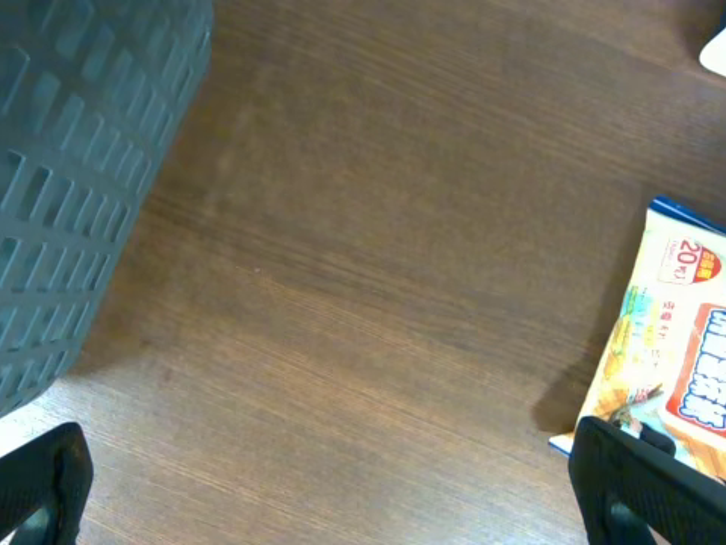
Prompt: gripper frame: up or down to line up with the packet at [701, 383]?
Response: down

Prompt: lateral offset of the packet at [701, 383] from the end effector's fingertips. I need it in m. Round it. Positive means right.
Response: 0.27

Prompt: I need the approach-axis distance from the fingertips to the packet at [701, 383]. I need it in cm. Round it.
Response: 22

